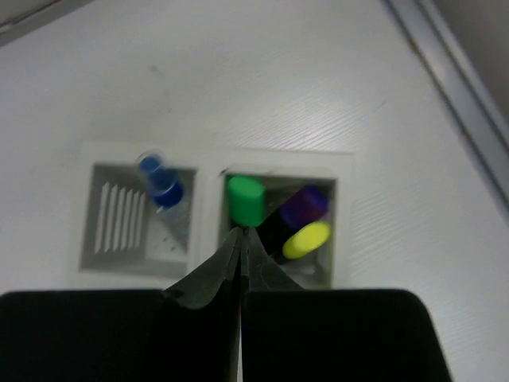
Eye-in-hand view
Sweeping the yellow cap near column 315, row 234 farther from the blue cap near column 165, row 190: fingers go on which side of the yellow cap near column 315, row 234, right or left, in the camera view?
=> left
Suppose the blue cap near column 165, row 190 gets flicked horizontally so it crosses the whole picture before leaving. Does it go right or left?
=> right
